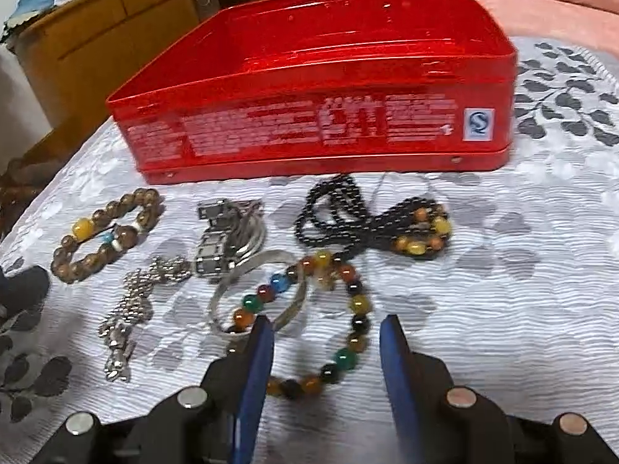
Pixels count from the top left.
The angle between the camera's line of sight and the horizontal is 45 degrees.
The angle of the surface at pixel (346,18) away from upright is 4 degrees.
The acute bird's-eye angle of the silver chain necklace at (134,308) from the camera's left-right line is 67 degrees.
